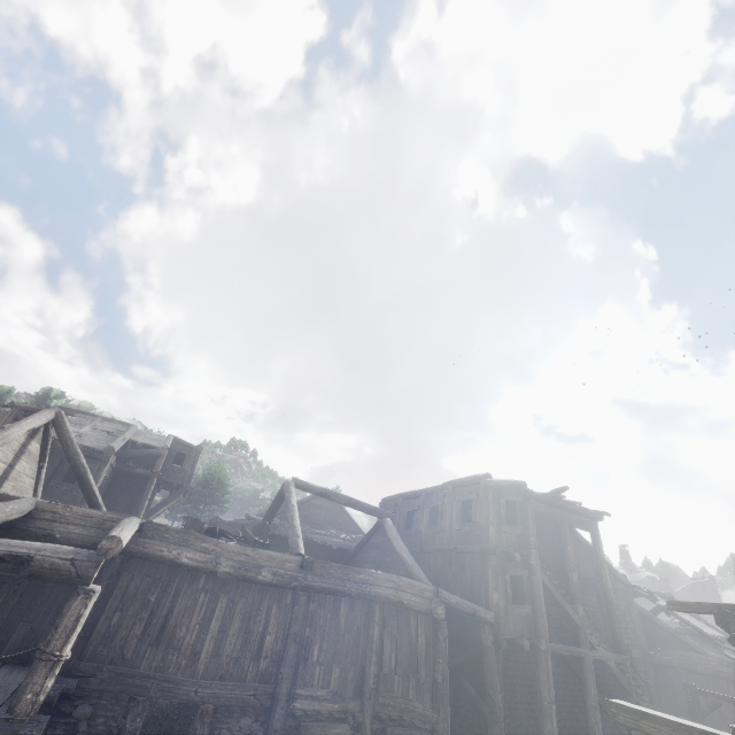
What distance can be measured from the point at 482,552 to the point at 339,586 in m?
6.52

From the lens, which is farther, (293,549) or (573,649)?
(573,649)

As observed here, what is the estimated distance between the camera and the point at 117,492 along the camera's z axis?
24203 mm

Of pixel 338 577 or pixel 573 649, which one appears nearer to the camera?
pixel 338 577

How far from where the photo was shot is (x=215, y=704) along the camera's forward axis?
8.45 metres

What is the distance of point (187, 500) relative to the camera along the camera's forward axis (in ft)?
137

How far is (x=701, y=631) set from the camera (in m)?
19.9

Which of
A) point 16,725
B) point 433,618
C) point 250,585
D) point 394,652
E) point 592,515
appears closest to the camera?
point 16,725

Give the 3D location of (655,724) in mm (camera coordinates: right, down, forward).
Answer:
(2903, 3599, 3709)

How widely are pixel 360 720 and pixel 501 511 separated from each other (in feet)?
28.7

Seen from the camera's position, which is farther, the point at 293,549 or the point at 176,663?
the point at 293,549

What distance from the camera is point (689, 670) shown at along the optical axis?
19016mm

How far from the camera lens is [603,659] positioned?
1445 centimetres

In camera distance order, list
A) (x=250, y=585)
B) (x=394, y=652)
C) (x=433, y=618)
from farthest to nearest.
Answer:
(x=433, y=618)
(x=394, y=652)
(x=250, y=585)

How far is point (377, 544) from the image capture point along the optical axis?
651 inches

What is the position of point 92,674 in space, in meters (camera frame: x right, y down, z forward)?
(-5.85, 6.53, 7.81)

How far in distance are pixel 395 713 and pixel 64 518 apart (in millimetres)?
9960

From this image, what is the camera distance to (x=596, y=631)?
17.8m

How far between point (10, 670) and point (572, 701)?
19482 mm

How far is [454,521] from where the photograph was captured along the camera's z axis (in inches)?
650

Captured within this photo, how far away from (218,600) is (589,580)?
60.8 ft

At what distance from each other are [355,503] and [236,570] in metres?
7.58

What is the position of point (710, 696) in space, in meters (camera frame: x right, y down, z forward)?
(11.55, 11.09, 12.38)
